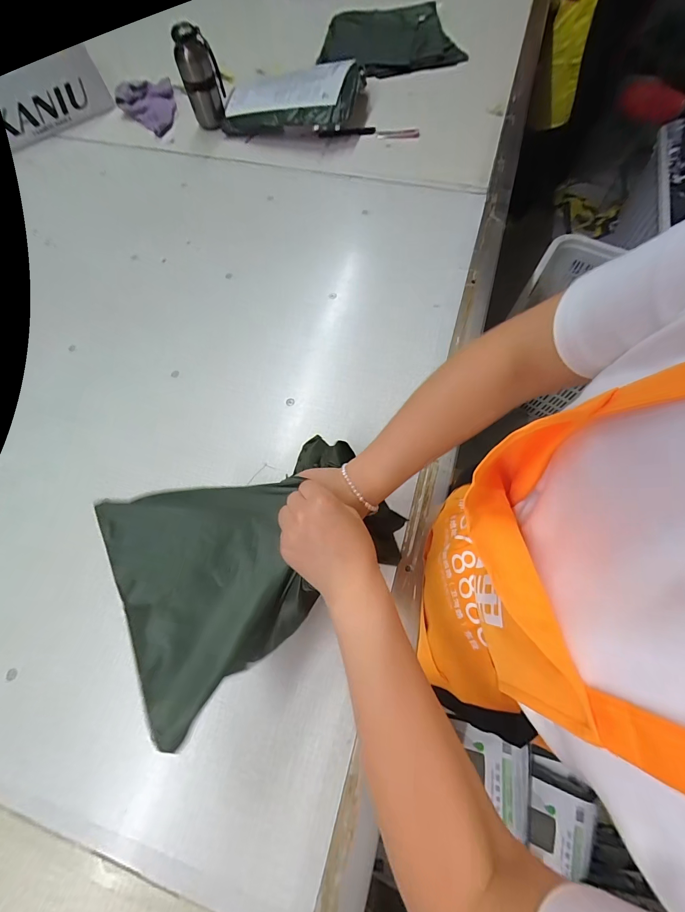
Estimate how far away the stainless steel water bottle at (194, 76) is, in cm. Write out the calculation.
Endpoints: (180, 21), (219, 129)
Actual size ≈ 27.5 cm
Apparent size = sqrt((219 - 180)^2 + (129 - 21)^2) = 115 px
Focal length ≈ 340 px
Depth = focal length * actual size / apparent size = 340 * 27.5 / 115 = 81.3 cm
